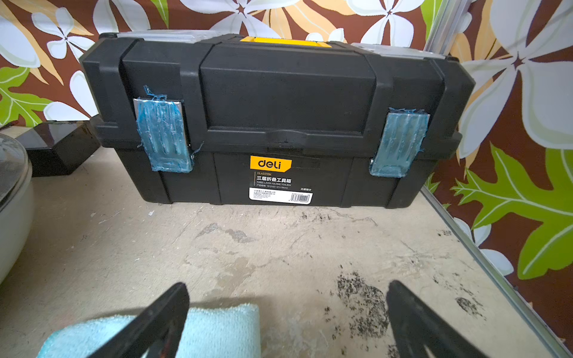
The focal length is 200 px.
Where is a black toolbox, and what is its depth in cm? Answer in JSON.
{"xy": [287, 103], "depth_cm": 20.6}
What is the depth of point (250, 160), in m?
0.240
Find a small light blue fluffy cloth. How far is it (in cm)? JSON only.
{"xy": [221, 332], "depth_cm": 15.5}
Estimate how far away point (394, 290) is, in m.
0.089
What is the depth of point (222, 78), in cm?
19.0
